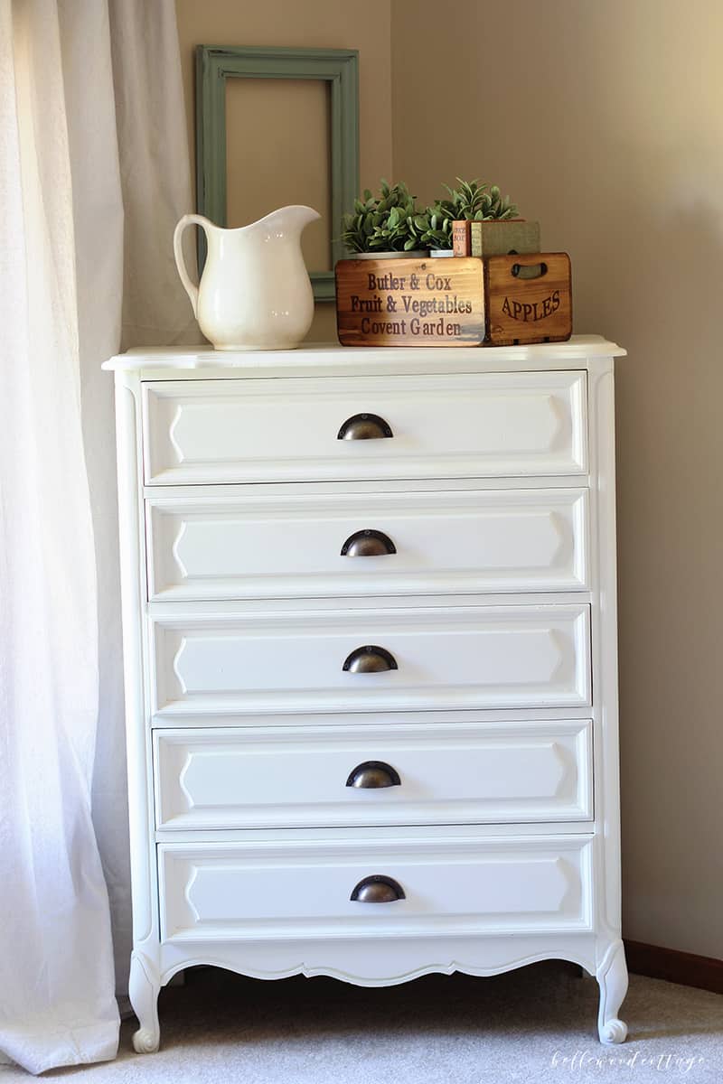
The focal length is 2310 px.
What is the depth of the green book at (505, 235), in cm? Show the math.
Opposite edges: (470, 240), (540, 234)
Actual size ≈ 11.9 cm
Apparent size = √((540 − 470)² + (240 − 234)²) = 70 px
Distance = focal length × actual size ÷ apparent size = 2310 × 11.9 ÷ 70 = 392.7 cm
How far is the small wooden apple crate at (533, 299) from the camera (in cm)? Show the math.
Opposite edges: (526, 254), (526, 345)
Actual size ≈ 15.5 cm
Apparent size = 345 − 254 = 91 px
Distance = focal length × actual size ÷ apparent size = 2310 × 15.5 ÷ 91 = 393.5 cm
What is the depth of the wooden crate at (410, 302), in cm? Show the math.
Opposite edges: (336, 302), (485, 302)
Actual size ≈ 25.7 cm
Apparent size = 485 − 336 = 149 px
Distance = focal length × actual size ÷ apparent size = 2310 × 25.7 ÷ 149 = 398.4 cm
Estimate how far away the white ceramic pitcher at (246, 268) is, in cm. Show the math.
Opposite edges: (178, 277), (309, 277)
Actual size ≈ 22.7 cm
Apparent size = 309 − 178 = 131 px
Distance = focal length × actual size ÷ apparent size = 2310 × 22.7 ÷ 131 = 400.3 cm
